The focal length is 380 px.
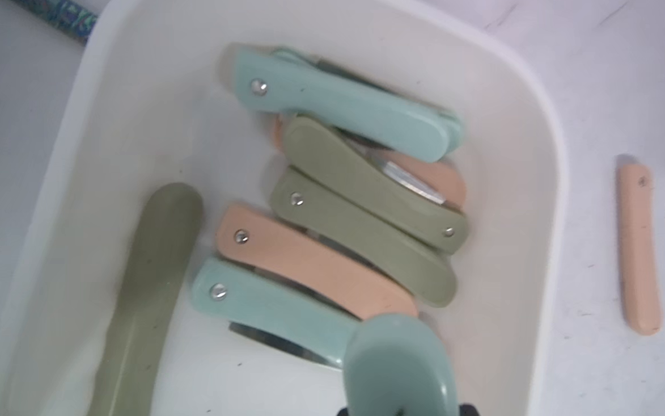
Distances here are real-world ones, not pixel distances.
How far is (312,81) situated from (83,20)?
9.2 cm

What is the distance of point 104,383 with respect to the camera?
0.159 meters

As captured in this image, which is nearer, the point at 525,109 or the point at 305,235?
the point at 525,109

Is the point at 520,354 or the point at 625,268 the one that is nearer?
the point at 520,354

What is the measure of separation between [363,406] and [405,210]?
11.3 cm

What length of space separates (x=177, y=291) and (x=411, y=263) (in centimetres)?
10.0

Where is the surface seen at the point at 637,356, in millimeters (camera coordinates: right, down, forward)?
(190, 87, 212)

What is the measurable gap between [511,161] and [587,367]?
13.6 centimetres

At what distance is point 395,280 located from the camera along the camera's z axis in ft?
0.583

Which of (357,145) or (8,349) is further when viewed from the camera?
(357,145)

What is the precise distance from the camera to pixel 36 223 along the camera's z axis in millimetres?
112

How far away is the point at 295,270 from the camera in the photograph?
6.77 inches

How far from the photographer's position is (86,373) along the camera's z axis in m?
0.157

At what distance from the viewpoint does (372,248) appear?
17.3cm

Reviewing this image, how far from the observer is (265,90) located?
0.166m

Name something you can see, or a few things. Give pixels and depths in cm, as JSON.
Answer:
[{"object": "pale teal folding fruit knife", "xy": [395, 378], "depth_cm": 7.0}]

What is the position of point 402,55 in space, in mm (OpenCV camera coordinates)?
(31, -61, 160)

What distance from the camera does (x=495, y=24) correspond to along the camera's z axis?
20.4cm
